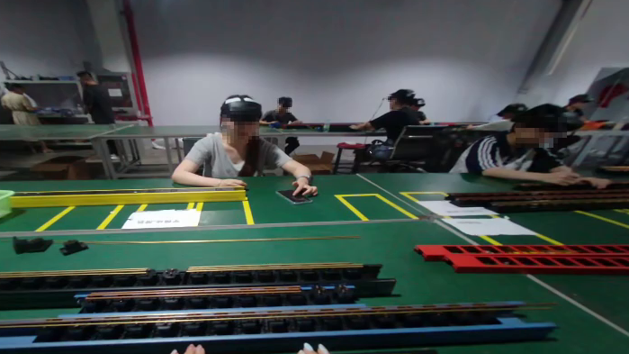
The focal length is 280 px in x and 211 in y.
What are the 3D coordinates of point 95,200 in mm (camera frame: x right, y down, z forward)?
(-782, 101, 869)

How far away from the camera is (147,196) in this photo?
0.901 meters

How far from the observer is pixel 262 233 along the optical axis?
796mm

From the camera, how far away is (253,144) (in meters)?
1.404

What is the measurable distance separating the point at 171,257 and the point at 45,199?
63.1 cm

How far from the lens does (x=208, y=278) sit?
0.477m

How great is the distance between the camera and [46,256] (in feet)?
1.849

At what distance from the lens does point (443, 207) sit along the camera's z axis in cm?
116.8

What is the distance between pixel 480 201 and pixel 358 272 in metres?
0.870

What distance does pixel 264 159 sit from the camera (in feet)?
5.006

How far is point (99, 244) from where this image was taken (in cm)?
64.3

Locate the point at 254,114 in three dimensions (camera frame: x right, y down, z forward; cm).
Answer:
(-27.2, -36.5, 127.3)

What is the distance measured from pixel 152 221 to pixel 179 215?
9.0 centimetres

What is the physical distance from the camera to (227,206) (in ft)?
3.216

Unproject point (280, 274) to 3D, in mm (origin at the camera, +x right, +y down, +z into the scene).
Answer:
(-65, 253, 518)

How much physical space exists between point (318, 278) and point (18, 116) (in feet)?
27.921
